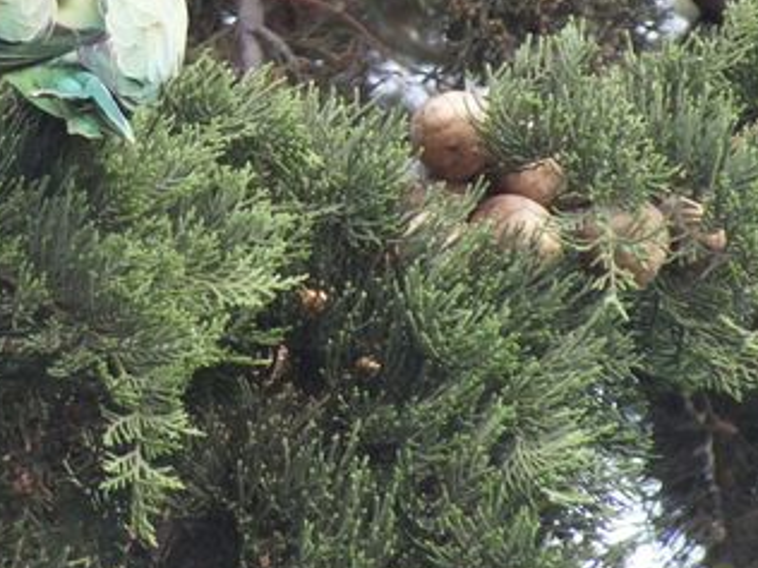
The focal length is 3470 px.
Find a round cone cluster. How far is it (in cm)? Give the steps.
Position in the image: (536, 195)
Endpoints: (413, 123), (658, 269)
Size in pixels = sqrt((658 - 413)^2 + (269 - 123)^2) = 285 px
Real size ≈ 12.4 cm
Distance = focal length * real size / size in pixels = 3470 * 12.4 / 285 = 151.0 cm
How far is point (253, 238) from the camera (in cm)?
143.1
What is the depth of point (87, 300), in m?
1.383
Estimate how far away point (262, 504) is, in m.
1.477
